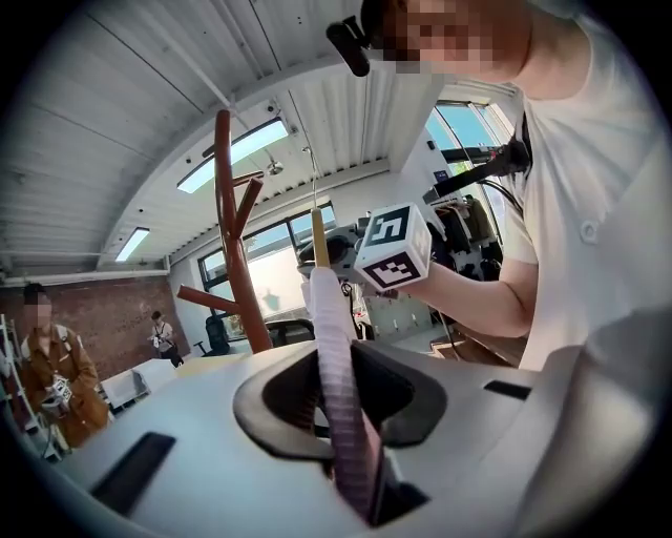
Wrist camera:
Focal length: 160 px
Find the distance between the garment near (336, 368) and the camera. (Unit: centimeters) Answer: 8.1 cm
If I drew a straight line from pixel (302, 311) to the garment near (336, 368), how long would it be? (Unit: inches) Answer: 123.0 in
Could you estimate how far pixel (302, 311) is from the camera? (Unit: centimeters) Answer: 303.3 cm
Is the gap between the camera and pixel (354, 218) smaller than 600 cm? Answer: Yep
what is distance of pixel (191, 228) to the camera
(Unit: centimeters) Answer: 239.8 cm
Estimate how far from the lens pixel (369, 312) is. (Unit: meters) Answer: 2.127 m
